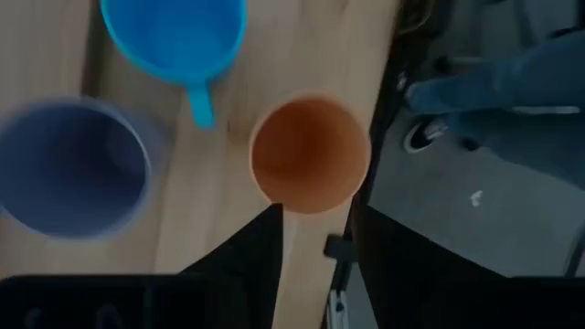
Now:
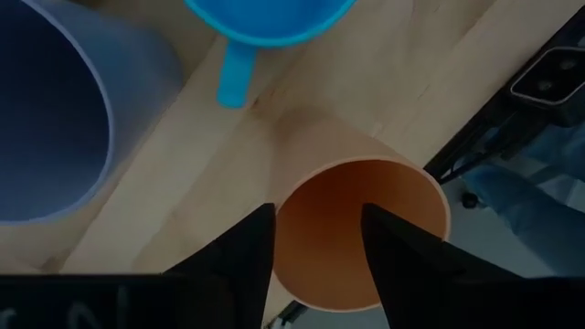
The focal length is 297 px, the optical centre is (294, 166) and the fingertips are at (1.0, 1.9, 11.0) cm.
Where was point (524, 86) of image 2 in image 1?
[404, 24]
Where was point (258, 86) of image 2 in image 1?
[224, 115]
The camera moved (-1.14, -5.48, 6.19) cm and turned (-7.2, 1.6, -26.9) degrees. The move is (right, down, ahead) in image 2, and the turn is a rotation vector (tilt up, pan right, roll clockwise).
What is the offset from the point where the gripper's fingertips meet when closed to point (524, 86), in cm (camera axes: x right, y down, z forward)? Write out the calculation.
Match in image 1: (404, 24)
Lens distortion: small
Without the rotation = (404, 24) rotated by (7.2, -1.6, 26.9) degrees = (464, 47)
Parallax in x = 464 - 524 = -60 px
Pixels from centre = 464 - 294 = 170 px
Depth = (focal length * move right - pixels from centre * move ahead) / parallax = (297 * (-1.14) - 170 * 6.19) / (-60) = (-338.58 - 1052.3) / (-60) = -1390.88 / (-60) = 23.2 cm
Right of the camera ≈ 18.2 cm
Down from the camera ≈ -6.4 cm
Offset = (right, down, depth) - fingertips = (18.2, -6.4, 23.2) - (1.0, 1.9, 11.0) = (17.2, -8.3, 12.2) cm
Between the fingers? no
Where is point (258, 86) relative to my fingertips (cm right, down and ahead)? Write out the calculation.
Match in image 1: (224, 115)
Lens distortion: small
Without the rotation = (224, 115) rotated by (7.2, -1.6, 26.9) degrees = (254, 47)
Parallax in y = 47 - 86 = -39 px
Pixels from centre = 47 - 166 = -119 px
Depth = (focal length * move down - pixels from centre * move ahead) / parallax = (297 * (-5.48) - (-119) * 6.19) / (-39) = (-1627.56 - (-736.61)) / (-39) = -890.95 / (-39) = 22.8 cm
Right of the camera = (x - centre x) * depth / focal length = (258 - 294) * 22.8 / 297 = -2.8 cm
Down from the camera = (y - centre y) * depth / focal length = (86 - 166) * 22.8 / 297 = -6.1 cm
Offset = (right, down, depth) - fingertips = (-2.8, -6.1, 22.8) - (1.0, 1.9, 11.0) = (-3.8, -8.0, 11.8) cm
Between the fingers? no
